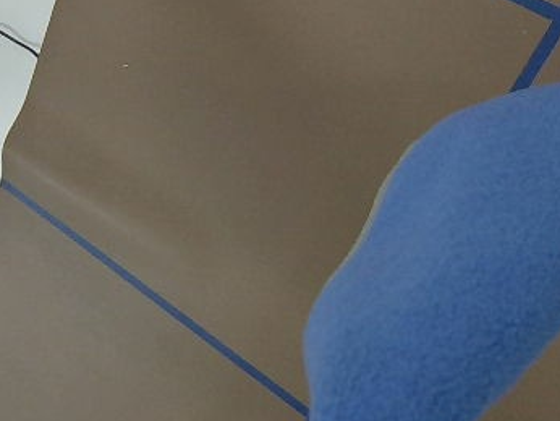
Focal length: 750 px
For this image, determine the depth of the surface at (240, 225). I need it in inches. Roughly is fine. Digits only.

26

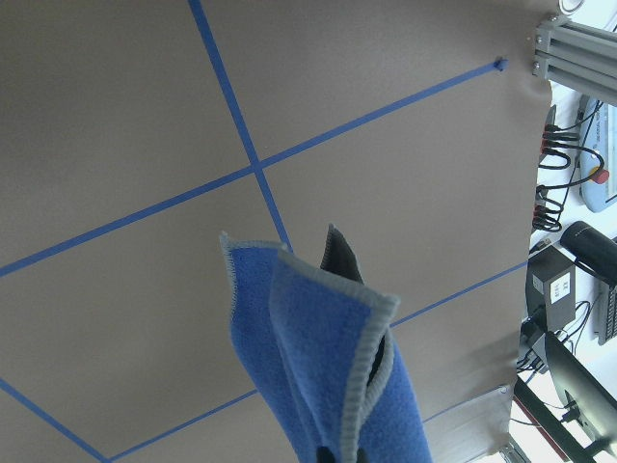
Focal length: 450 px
For this image, determine the depth of the towel at (318, 367). I need it in inches. Roughly is fine. Digits only.

5

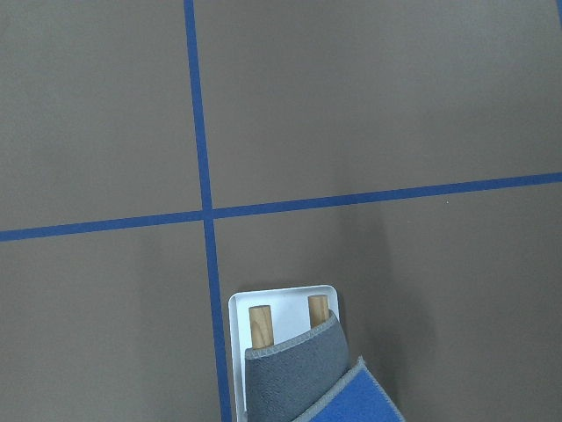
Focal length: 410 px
For this image, determine the depth of the towel at (290, 379). I need it in inches. Roughly is fine. Digits only.

10

